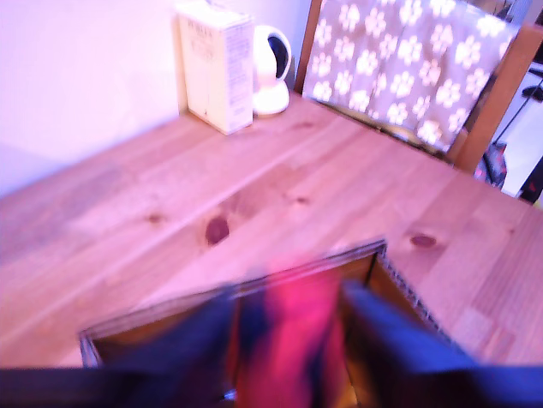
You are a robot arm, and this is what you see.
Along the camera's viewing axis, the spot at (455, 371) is 2.4 inches out.
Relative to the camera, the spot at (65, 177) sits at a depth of 18.8 inches.
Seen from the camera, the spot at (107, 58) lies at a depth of 18.3 inches.
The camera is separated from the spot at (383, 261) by 7.8 inches.
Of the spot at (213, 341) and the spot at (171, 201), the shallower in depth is the spot at (213, 341).
